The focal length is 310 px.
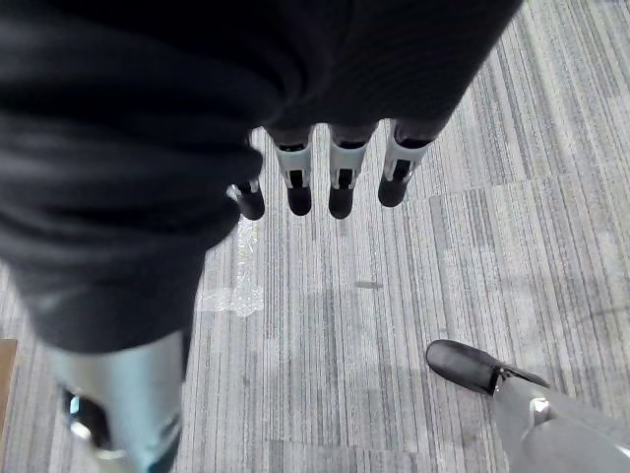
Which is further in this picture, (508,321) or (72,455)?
(72,455)

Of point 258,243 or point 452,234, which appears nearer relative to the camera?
point 452,234

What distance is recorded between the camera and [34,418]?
0.903 metres

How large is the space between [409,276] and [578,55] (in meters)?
0.591

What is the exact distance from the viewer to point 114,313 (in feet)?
0.227

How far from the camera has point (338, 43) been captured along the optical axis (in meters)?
0.061

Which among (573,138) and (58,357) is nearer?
(58,357)

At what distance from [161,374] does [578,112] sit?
84.1 centimetres

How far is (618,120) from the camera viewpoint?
0.576 metres

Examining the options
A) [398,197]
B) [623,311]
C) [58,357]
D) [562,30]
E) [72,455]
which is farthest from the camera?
[72,455]

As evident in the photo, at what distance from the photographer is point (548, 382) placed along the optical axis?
1.683ft

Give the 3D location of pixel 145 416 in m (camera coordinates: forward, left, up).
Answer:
(0.135, 0.068, -0.072)

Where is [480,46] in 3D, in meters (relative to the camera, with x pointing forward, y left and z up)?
(0.067, -0.039, 0.045)

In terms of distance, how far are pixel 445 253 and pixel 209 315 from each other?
1.778ft

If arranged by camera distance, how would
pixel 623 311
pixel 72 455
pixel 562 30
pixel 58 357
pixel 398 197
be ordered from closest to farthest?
pixel 58 357 → pixel 398 197 → pixel 623 311 → pixel 562 30 → pixel 72 455

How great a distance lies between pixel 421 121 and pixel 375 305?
553mm

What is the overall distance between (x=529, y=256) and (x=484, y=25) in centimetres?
63.3

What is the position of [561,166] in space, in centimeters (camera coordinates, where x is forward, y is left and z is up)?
(58.9, -50.0, 16.5)

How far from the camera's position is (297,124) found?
3.97 inches

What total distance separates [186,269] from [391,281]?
0.585 m

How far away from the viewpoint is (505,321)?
0.543 metres

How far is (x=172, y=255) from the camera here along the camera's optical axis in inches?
2.60

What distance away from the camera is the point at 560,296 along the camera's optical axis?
539 mm
